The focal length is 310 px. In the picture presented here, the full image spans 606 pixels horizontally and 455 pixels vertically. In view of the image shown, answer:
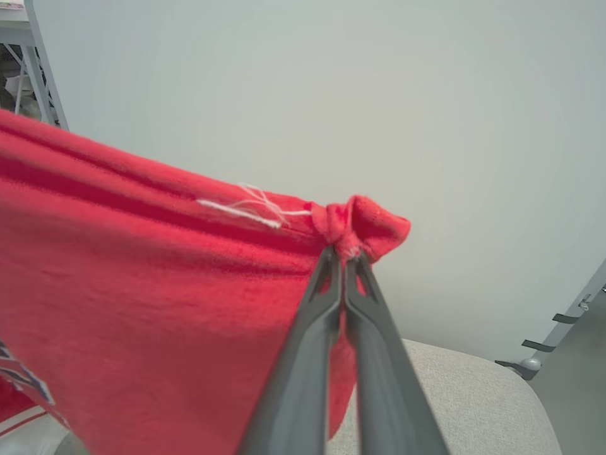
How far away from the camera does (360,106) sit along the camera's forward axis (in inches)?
18.85

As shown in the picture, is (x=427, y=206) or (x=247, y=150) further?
(x=247, y=150)

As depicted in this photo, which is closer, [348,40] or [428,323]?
[348,40]

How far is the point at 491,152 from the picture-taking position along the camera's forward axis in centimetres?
43.8

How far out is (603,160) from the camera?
387 mm

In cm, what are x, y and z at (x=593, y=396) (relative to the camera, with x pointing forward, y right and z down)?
(82.0, 86.6, 50.7)

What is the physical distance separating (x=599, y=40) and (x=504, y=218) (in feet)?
0.86

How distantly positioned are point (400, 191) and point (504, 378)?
1.106 ft

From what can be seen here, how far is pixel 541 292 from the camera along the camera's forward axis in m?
0.52

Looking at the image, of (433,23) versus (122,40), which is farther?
(122,40)

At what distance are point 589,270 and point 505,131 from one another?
285mm

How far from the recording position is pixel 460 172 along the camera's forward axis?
1.539 ft

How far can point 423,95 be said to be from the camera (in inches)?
17.22

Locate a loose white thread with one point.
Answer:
(244,208)

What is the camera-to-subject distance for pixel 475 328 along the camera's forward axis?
0.61m

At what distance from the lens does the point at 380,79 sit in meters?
0.45

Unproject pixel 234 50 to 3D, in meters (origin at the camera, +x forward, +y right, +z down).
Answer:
(0.509, -0.111, -0.287)

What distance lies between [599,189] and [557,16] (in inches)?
9.78
